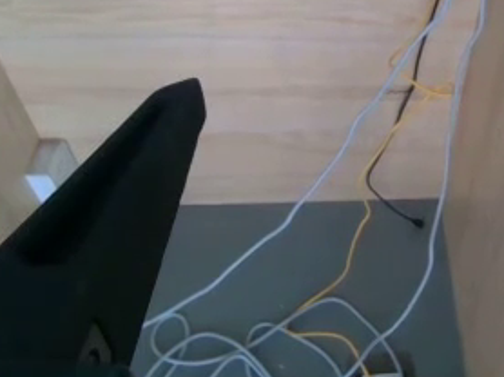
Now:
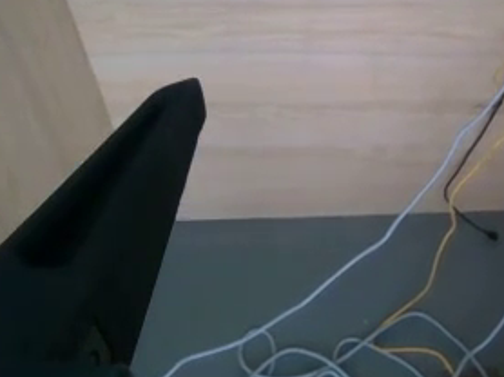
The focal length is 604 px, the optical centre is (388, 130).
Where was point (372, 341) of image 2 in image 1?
[286, 326]
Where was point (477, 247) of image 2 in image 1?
[401, 234]
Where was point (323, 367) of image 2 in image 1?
[234, 351]
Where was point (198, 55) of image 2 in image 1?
[102, 39]
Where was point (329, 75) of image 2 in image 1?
[234, 60]
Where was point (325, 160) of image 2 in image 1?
[243, 146]
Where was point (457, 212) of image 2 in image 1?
[380, 200]
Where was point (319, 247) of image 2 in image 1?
[243, 232]
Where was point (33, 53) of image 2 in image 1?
out of view
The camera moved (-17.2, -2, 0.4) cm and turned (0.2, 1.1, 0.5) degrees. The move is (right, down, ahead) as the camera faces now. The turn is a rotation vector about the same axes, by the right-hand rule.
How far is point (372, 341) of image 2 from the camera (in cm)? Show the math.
Same point in image 1: (286, 326)
Lens distortion: small
Without the rotation = (286, 326) rotated by (-0.2, -1.1, -0.5) degrees = (276, 330)
Shift in x = 276 - 372 = -96 px
Pixels from centre = 276 - 388 = -112 px
Depth = (focal length * move right - pixels from centre * move ahead) / shift = (604 * (-17.2) - (-112) * 0.4) / (-96) = (-10388.8 - (-44.8)) / (-96) = -10344 / (-96) = 107.8 cm
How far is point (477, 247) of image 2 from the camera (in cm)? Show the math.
Same point in image 1: (401, 234)
Lens distortion: small
Without the rotation = (401, 234) rotated by (-0.2, -1.1, -0.5) degrees = (390, 236)
Shift in x = 390 - 477 = -87 px
Pixels from centre = 390 - 388 = 2 px
Depth = (focal length * move right - pixels from centre * move ahead) / shift = (604 * (-17.2) - 2 * 0.4) / (-87) = (-10388.8 - 0.8) / (-87) = -10389.6 / (-87) = 119.4 cm
